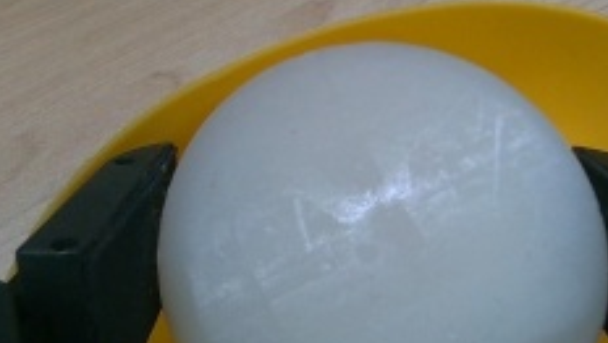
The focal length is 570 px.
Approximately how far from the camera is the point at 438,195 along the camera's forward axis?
0.070 meters

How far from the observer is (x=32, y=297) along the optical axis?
66 millimetres

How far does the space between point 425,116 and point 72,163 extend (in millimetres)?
111

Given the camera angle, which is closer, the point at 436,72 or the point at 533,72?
the point at 436,72

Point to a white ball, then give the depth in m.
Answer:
[383, 255], 0.067 m

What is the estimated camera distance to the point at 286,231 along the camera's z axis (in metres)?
0.069

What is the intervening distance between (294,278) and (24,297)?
31 mm

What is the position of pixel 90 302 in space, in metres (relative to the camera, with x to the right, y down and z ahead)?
(-0.024, 0.015, 0.066)

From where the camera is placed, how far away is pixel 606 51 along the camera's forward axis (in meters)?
0.104

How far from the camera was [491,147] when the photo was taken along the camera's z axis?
0.072 metres

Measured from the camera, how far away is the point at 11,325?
6.1 centimetres

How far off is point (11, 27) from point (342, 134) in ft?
0.450

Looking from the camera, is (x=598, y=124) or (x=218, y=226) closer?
(x=218, y=226)

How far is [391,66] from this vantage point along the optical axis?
0.078 m

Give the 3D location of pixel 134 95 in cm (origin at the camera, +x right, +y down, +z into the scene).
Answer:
(-4.7, -2.1, 16.0)

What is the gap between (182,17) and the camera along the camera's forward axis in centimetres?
16.8

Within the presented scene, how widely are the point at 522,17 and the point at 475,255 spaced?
5.7 centimetres
